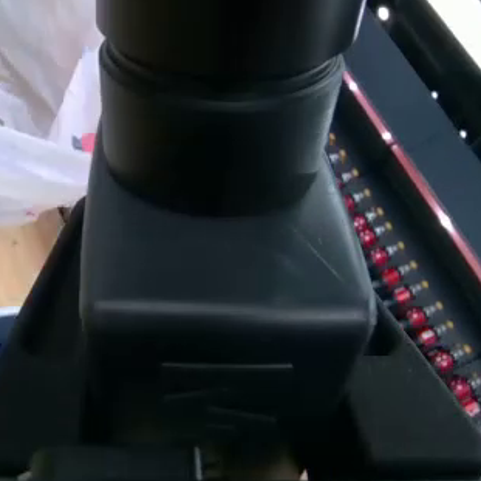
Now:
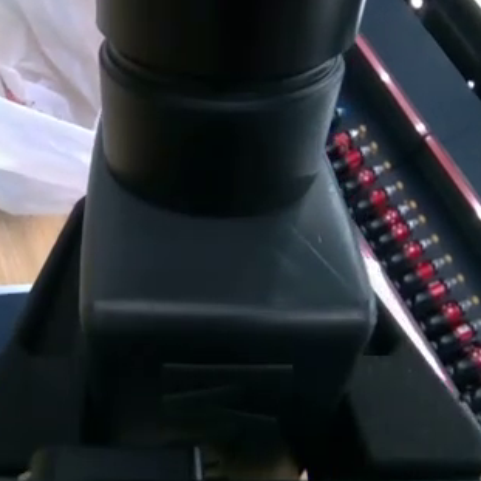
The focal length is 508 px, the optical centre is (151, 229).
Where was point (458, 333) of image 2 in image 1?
[422, 338]
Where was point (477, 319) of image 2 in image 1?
[440, 324]
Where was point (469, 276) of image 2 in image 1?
[432, 281]
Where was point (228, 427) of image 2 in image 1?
on the gripper
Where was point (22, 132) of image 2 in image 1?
out of view
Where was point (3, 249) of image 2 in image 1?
out of view
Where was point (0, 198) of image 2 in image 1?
out of view
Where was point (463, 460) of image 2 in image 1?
on the gripper
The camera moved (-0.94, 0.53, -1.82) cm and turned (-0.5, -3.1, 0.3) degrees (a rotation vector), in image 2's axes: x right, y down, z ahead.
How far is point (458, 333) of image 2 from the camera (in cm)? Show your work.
Same point in image 1: (422, 338)
Lens distortion: small
With the camera's turn undone = (422, 338) rotated by (0.5, 3.1, -0.3) degrees = (458, 335)
Parallax in y = 335 - 333 = 2 px, too small to triangulate
Estimated depth ≈ 194.8 cm
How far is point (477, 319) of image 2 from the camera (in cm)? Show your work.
Same point in image 1: (440, 324)
Lens distortion: small
With the camera's turn undone = (440, 324) rotated by (0.5, 3.1, -0.3) degrees = (478, 321)
Parallax in y = 321 - 319 = 2 px, too small to triangulate
Estimated depth ≈ 195.3 cm
